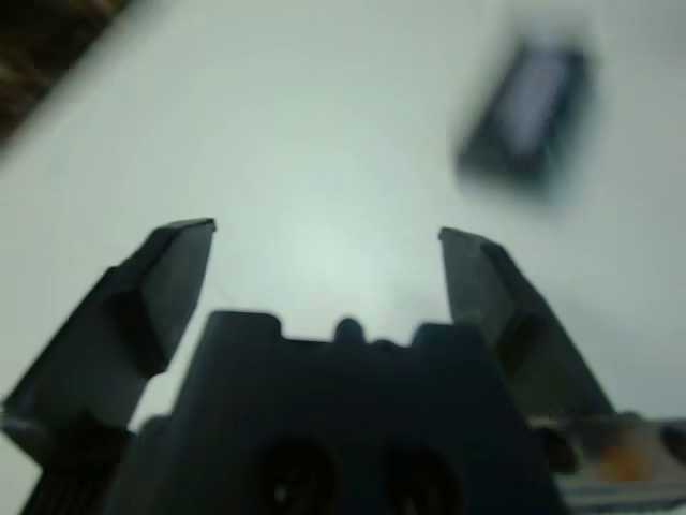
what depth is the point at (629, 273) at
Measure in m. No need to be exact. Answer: 0.17
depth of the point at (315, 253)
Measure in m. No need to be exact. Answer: 0.23
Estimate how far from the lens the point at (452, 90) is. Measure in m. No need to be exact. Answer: 0.25
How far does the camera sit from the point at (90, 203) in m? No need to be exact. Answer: 0.31
